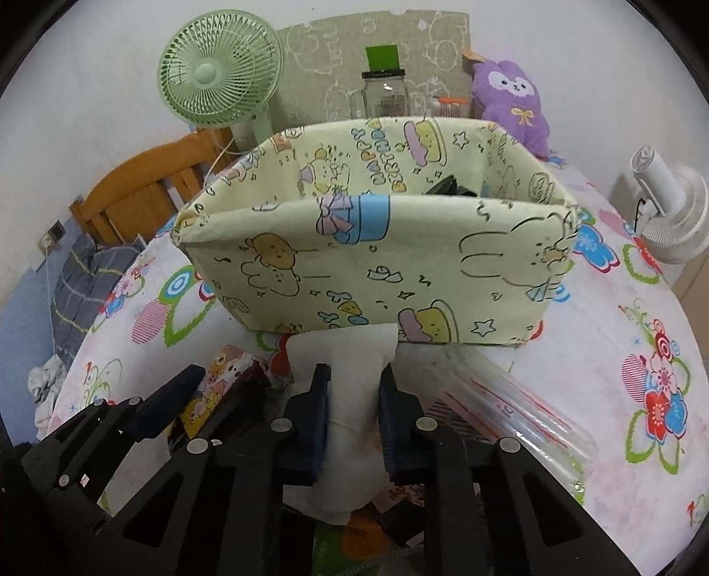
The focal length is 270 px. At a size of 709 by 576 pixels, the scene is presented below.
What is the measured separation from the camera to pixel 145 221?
71.9 centimetres

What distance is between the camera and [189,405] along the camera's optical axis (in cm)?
11.8

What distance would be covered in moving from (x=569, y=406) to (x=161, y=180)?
3.179 ft

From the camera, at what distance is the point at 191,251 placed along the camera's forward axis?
119mm

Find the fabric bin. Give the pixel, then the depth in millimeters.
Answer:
[377, 265], 116 millimeters

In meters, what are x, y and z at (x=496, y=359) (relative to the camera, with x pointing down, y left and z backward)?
(0.033, -0.087, -0.147)

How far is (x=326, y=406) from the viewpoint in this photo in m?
0.095

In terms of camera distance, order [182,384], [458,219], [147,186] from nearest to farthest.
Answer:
[458,219]
[182,384]
[147,186]

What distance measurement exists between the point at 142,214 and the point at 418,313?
996 mm

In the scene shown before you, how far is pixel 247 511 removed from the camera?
44 millimetres

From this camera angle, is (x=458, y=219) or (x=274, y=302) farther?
(x=274, y=302)

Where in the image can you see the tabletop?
(621,354)

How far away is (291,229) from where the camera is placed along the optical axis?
103mm

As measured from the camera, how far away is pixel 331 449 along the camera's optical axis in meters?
0.092

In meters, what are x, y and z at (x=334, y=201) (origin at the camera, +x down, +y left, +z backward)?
(-0.037, 0.006, -0.094)

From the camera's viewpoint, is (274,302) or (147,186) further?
(147,186)

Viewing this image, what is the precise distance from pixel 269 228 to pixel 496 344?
0.469 ft

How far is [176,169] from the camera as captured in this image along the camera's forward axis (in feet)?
1.870

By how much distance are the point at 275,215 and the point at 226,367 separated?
8.0 centimetres
